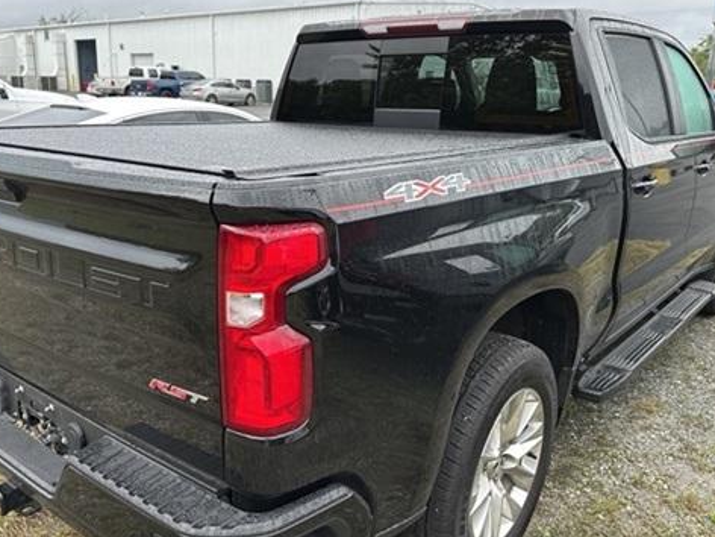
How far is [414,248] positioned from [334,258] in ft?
0.94

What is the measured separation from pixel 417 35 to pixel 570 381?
179 centimetres

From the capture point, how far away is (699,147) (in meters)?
3.89

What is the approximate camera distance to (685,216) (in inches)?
150

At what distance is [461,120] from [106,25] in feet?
177

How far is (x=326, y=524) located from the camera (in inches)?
68.7

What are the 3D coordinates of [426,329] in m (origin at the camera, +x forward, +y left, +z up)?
(1.88, -0.18, -0.16)

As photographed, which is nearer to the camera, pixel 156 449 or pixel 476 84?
pixel 156 449

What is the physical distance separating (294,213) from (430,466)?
888 mm

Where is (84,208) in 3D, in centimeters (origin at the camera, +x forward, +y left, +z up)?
(178, 69, 15)

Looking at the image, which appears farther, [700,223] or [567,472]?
[700,223]

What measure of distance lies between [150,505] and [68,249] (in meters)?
0.69

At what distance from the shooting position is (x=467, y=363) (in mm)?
2082

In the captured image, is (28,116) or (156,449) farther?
(28,116)

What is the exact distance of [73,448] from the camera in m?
2.08

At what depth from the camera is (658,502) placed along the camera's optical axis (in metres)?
3.07

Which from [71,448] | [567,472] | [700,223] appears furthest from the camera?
[700,223]

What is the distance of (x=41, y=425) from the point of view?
219cm

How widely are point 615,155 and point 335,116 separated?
5.51 feet

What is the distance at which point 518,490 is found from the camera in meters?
2.60

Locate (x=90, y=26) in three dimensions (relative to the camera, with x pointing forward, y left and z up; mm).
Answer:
(52501, 19858, 17948)

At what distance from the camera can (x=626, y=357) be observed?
3.53m

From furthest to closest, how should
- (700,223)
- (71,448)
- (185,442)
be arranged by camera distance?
(700,223) > (71,448) > (185,442)
